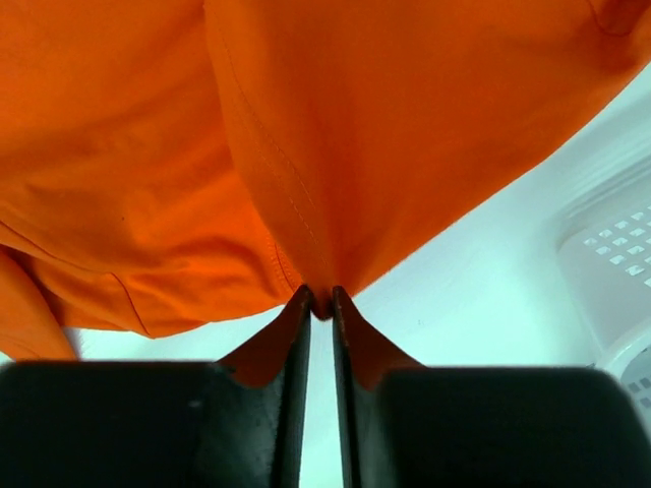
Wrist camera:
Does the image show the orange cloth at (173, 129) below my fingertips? no
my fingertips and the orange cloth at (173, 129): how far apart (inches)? 4.8 in
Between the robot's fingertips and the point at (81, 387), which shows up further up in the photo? the robot's fingertips
